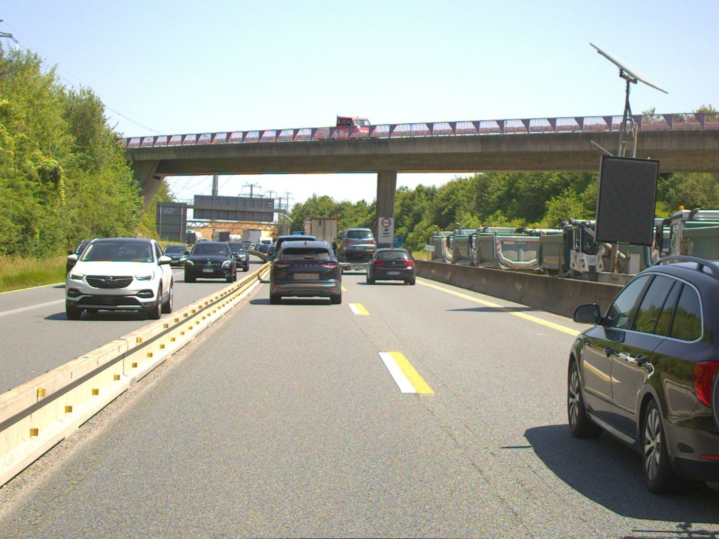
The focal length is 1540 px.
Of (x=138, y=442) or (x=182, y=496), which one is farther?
(x=138, y=442)

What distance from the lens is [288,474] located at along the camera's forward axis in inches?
398

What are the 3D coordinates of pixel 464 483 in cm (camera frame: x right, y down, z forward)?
(68, 137, 993)

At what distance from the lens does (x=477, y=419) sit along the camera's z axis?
44.5 feet

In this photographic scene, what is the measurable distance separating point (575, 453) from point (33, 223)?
5727 centimetres

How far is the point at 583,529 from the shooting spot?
8.38 metres

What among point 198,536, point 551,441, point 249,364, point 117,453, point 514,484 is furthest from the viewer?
point 249,364

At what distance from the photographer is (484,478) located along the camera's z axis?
10.2 m

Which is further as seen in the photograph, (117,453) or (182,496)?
(117,453)

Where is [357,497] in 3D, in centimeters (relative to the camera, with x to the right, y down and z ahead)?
(-2, 137, 928)

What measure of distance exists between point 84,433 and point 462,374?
7101 mm

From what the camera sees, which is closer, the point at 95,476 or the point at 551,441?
the point at 95,476

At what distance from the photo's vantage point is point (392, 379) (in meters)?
17.4

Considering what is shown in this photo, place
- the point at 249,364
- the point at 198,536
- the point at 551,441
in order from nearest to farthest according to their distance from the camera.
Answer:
the point at 198,536 → the point at 551,441 → the point at 249,364

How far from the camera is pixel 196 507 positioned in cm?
887

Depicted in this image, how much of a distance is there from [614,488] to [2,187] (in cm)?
5726

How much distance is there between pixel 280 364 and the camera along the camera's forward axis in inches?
762

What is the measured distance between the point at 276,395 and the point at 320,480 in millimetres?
5485

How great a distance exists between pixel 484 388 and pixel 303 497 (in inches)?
286

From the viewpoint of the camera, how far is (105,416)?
42.7ft

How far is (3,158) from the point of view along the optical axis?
67129 millimetres

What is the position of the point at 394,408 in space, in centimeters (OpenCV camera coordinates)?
(33, 129, 1441)

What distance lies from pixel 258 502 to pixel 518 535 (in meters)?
1.69
